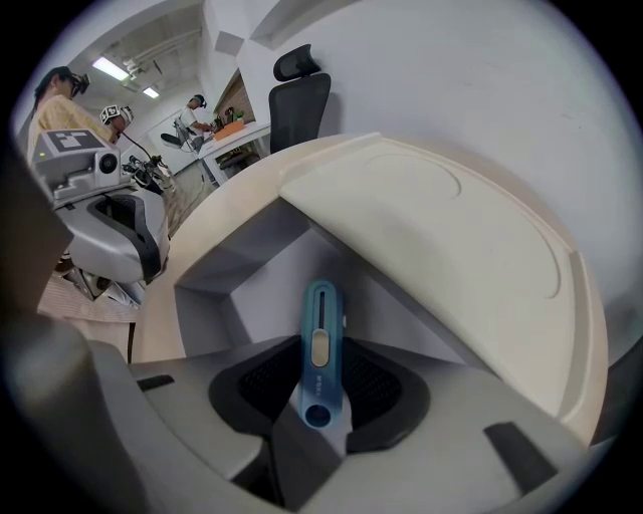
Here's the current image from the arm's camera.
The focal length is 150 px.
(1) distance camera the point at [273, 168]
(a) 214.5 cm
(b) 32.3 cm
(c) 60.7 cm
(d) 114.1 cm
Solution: b
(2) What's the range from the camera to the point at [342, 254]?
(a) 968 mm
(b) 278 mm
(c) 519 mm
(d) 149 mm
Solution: d
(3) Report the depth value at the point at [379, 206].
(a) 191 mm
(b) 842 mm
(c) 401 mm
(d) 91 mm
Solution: d
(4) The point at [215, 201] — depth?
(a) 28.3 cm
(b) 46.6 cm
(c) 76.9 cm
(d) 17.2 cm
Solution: a
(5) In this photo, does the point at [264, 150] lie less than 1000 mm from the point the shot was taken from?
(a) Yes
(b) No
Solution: b
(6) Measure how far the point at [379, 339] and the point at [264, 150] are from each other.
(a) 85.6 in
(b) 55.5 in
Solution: a
